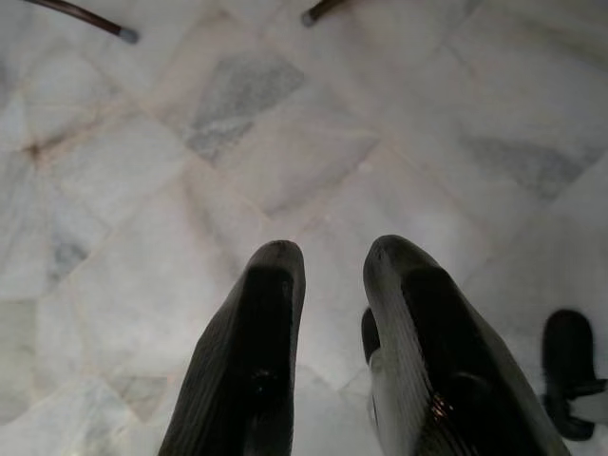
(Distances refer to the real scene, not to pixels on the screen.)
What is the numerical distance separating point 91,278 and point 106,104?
37.6 centimetres

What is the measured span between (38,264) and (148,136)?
36.6 cm

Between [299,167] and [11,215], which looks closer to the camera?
[299,167]

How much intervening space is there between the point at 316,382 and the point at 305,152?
41.8cm

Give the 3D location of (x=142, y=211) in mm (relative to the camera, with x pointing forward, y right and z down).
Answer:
(784, -333, -32)

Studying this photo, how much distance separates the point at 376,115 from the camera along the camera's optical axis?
0.710 m

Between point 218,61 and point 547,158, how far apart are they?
650 mm

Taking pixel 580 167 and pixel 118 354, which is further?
pixel 118 354

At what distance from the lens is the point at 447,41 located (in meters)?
0.759

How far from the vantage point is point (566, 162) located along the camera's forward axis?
663 mm

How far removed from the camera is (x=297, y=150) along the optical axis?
725mm

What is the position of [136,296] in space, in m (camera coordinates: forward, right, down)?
(0.767, -0.340, 0.140)

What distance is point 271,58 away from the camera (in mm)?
760

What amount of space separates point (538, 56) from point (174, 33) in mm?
758

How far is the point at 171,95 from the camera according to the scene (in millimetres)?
801

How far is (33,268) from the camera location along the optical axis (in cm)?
82.4

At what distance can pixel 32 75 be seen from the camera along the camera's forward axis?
33.94 inches

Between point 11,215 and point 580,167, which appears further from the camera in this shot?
point 11,215

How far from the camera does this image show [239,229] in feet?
2.408

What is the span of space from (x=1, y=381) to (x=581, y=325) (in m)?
1.123

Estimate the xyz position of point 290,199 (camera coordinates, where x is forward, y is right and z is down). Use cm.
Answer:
(72.0, -3.0, -5.0)
